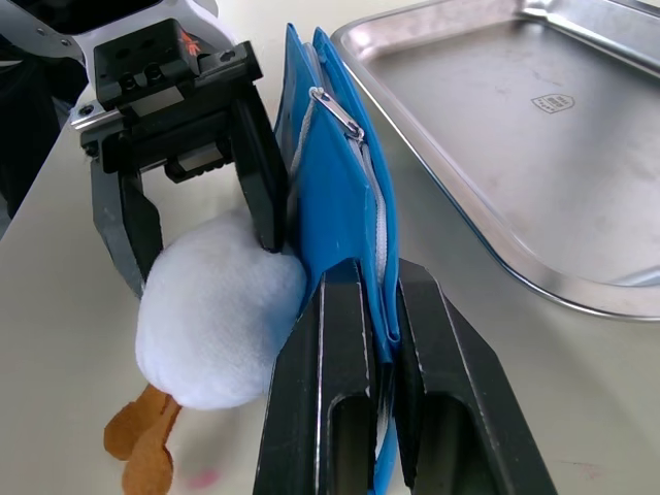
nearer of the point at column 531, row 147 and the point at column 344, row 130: the point at column 344, row 130
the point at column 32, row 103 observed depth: 79 cm
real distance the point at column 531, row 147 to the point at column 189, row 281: 21 cm
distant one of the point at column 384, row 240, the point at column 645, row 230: the point at column 645, row 230
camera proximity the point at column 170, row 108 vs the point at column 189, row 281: the point at column 189, row 281
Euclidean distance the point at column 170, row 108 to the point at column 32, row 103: 86 cm
